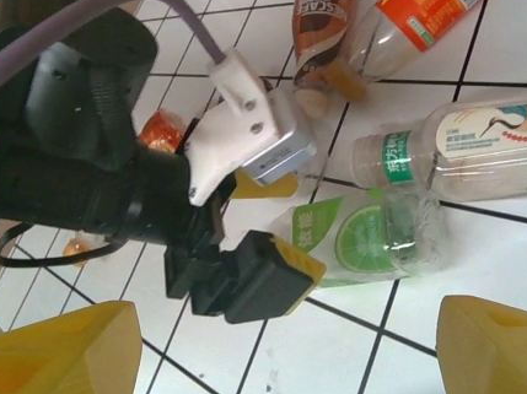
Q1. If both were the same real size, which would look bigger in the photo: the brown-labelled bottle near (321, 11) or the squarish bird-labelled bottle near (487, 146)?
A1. the squarish bird-labelled bottle

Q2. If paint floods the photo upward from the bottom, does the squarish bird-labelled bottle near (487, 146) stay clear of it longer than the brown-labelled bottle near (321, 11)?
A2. no

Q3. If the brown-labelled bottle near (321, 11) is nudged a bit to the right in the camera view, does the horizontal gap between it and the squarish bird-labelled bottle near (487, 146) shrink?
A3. yes

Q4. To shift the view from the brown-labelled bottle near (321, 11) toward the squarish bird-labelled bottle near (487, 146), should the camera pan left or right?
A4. right

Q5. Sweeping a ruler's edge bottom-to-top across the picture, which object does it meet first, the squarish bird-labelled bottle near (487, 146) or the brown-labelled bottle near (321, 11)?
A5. the squarish bird-labelled bottle

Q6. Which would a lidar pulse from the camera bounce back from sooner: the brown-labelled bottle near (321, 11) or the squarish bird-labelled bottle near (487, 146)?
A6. the squarish bird-labelled bottle

